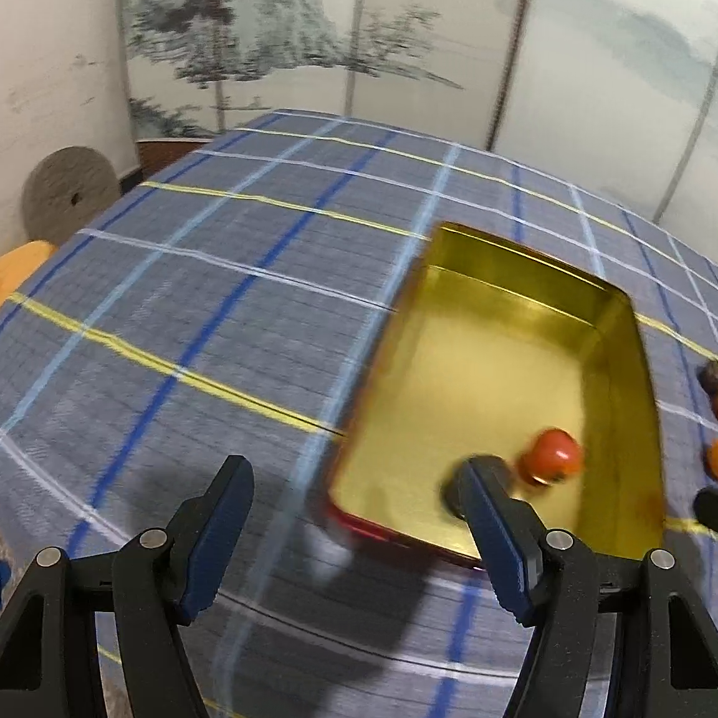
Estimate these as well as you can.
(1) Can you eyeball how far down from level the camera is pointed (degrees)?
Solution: Roughly 51 deg.
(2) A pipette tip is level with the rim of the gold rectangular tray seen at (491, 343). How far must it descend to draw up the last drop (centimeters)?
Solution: Roughly 5 cm.
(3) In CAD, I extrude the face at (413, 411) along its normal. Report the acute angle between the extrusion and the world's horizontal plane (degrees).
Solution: Roughly 88 deg.
